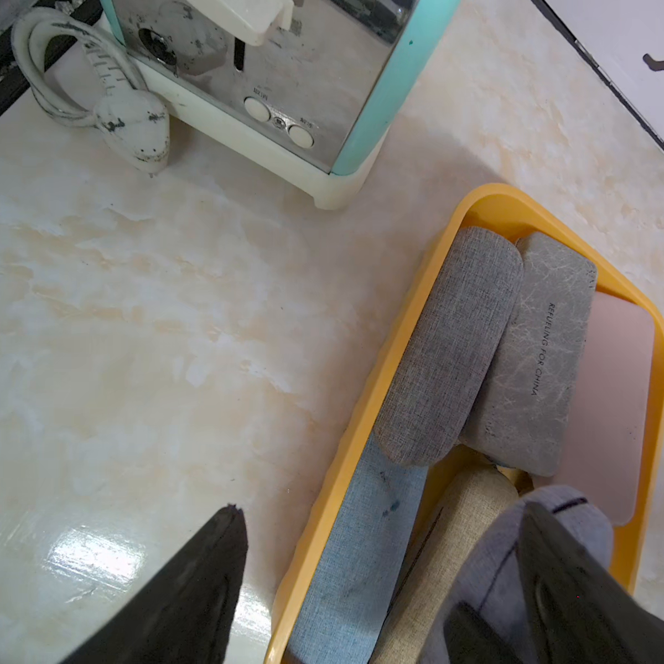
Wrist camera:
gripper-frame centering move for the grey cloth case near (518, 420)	Right 3.8 in and down 3.2 in.
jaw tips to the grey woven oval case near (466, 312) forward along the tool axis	6.0 in.
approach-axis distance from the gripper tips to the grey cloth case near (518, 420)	5.2 in.
